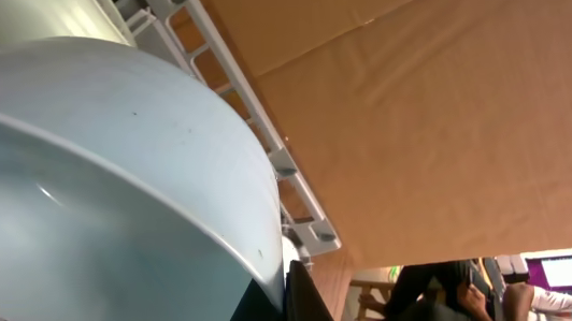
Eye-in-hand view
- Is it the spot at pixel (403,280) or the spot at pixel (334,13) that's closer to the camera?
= spot at pixel (334,13)
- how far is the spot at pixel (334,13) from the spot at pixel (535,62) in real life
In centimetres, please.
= 23.7
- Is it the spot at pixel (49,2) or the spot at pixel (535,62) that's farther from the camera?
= spot at pixel (535,62)
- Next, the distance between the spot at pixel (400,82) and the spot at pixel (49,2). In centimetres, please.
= 39.5
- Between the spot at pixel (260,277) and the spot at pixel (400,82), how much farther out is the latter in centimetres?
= 39.0
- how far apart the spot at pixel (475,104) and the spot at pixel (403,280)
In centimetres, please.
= 160.1
